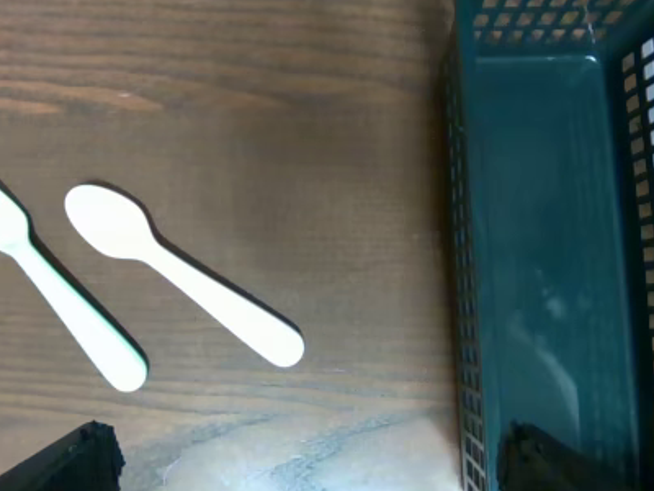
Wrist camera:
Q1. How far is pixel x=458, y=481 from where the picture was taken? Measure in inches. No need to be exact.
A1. 12

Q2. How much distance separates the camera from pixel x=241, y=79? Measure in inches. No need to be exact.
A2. 13

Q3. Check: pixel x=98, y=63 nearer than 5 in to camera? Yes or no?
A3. no

